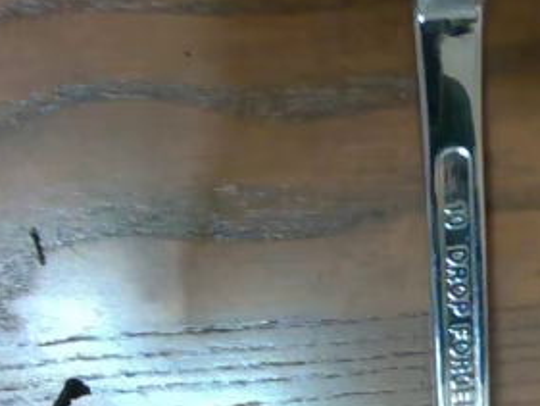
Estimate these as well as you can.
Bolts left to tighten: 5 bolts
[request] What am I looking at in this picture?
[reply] A shiny metal wrench with raised lettering lies along the right side of a brown wood-grain surface, with a bright glare and a couple of small dark marks or bits on the left.
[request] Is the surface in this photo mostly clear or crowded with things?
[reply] It is mostly clear.
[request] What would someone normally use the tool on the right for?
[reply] It is normally used for tightening or loosening nuts and bolts.
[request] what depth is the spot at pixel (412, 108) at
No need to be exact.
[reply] about 10 cm
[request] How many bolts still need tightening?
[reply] There are 5 bolts left to tighten.
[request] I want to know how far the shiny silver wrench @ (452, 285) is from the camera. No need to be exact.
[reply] about 11 cm
